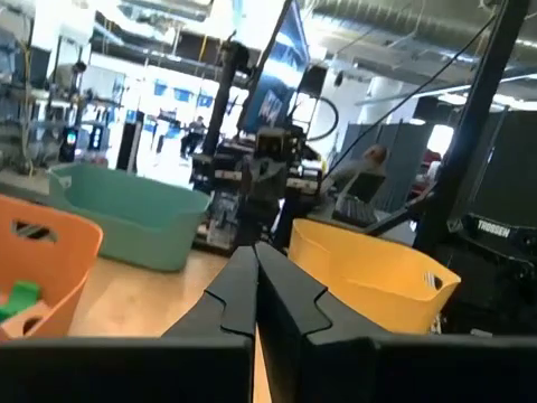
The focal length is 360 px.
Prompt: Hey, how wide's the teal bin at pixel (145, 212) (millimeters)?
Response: ~244 millimeters.

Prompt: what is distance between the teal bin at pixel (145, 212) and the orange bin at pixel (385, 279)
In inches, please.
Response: ~20 inches.

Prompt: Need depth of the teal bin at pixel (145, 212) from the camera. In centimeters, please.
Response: ~75 centimeters.

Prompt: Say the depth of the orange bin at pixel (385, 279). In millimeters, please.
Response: ~732 millimeters.

